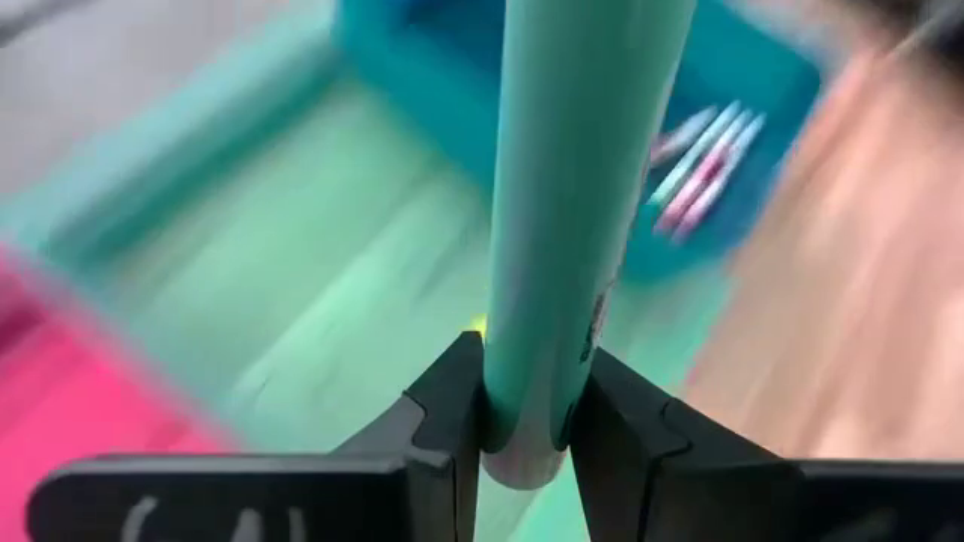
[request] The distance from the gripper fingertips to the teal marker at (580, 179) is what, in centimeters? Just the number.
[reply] 6.2
